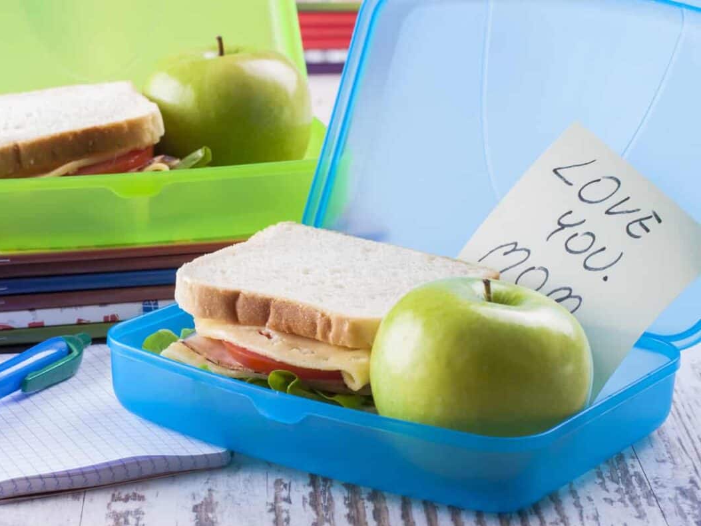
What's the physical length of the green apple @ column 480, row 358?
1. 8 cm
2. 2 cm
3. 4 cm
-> 1
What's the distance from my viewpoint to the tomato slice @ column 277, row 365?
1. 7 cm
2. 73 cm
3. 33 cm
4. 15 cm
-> 2
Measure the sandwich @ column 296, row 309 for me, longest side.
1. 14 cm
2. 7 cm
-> 1
